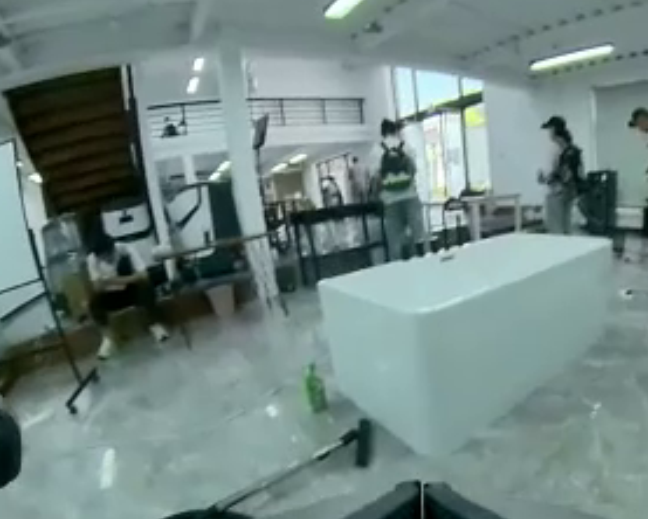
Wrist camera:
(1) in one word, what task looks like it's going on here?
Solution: cleaning
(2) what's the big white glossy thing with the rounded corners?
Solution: a bathtub
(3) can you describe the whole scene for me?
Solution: it's a bright, open indoor space with a shiny grey floor, white walls and an upper level behind a railing. a big white tub sits in the middle, with a green bottle and a long-handled tool on the floor near it. a few people are around, one sitting on the left and others standing toward the back and right.
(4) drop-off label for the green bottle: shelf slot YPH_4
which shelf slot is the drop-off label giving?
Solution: slot YPH_4
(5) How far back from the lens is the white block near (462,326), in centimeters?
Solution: 105
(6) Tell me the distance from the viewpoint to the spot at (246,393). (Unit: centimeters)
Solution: 192
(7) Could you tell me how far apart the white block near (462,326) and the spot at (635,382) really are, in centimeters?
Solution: 99
